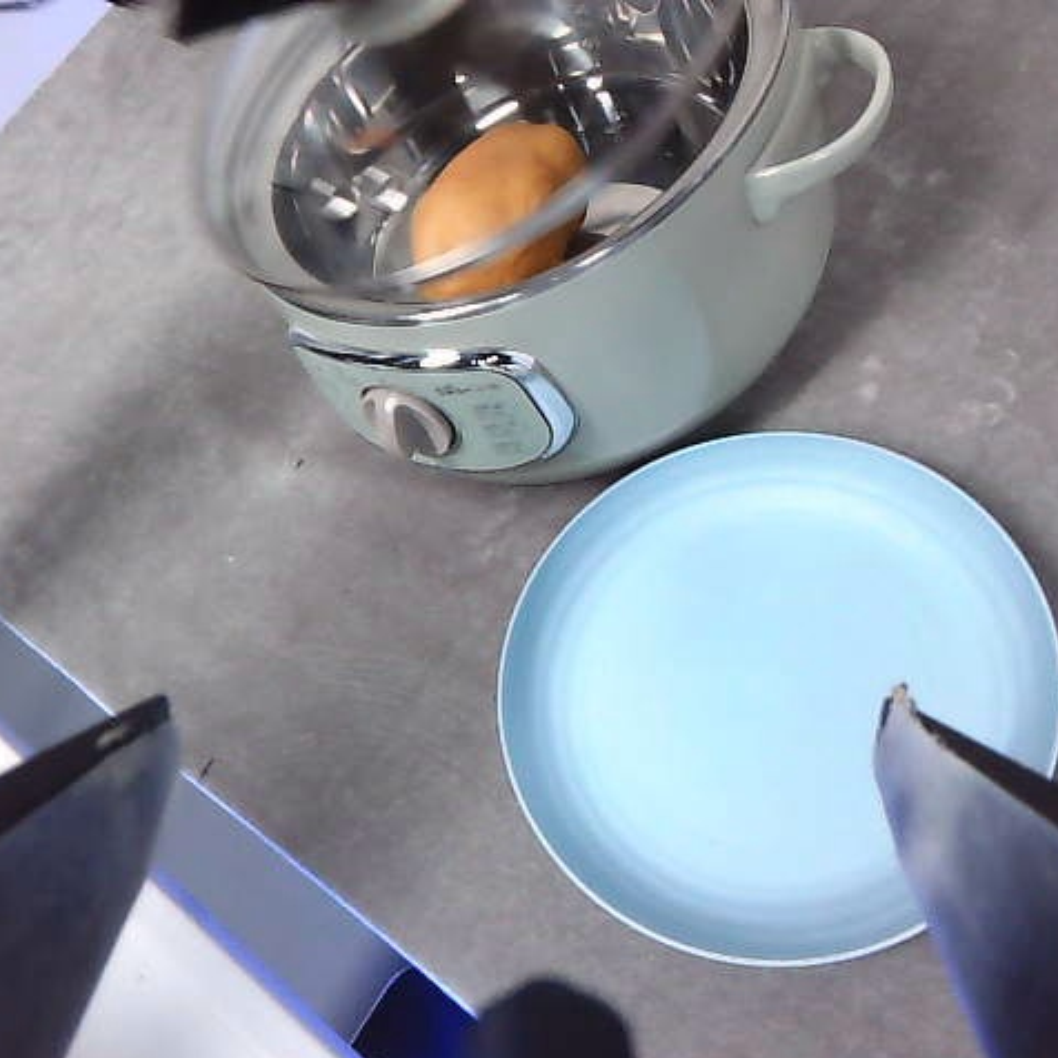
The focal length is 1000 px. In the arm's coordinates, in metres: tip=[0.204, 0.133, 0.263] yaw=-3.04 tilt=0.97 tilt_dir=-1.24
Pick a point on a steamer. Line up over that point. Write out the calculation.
Steamer: at (670, 312)
Spot straight below the gripper: (752, 990)
Error right in the picture ≈ 0.006 m (measured in the arm's xy plane; from this camera angle, the point appears left of the landing spot)
Error up in the picture ≈ 0.210 m
Picture right, in the arm's axes = (cos(yaw), sin(yaw)) = (cos(-3.04), sin(-3.04)) = (-0.995, -0.101)
Picture up, in the arm's axes = (-sin(yaw), cos(yaw)) = (0.101, -0.995)
Move = error right × picture right + error up × picture up = 0.006 × (-0.995, -0.101) + 0.210 × (0.101, -0.995) = (0.015, -0.210) m
Goal = tip + move = (0.204, 0.133) + (0.015, -0.210) = (0.219, -0.077) m
Length of the move = √(0.015² + (-0.210)²) = 0.211 m
Lined up before moving (within 0.02 m)? 0.211 ≥ 0.02, so no
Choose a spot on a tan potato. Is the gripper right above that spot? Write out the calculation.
Tan potato: at (496, 205)
Spot straight below the gripper: (752, 990)
Error right in the picture ≈ -0.059 m
Error up in the picture ≈ 0.278 m
Picture right, in the arm's axes = (cos(yaw), sin(yaw)) = (cos(-3.04), sin(-3.04)) = (-0.995, -0.101)
Picture up, in the arm's axes = (-sin(yaw), cos(yaw)) = (0.101, -0.995)
Move = error right × picture right + error up × picture up = -0.059 × (-0.995, -0.101) + 0.278 × (0.101, -0.995) = (0.087, -0.271) m
Goal = tip + move = (0.204, 0.133) + (0.087, -0.271) = (0.291, -0.138) m
Length of the move = √(0.087² + (-0.271)²) = 0.285 m
Lined up (within 0.02 m)? 0.285 ≥ 0.02, so no
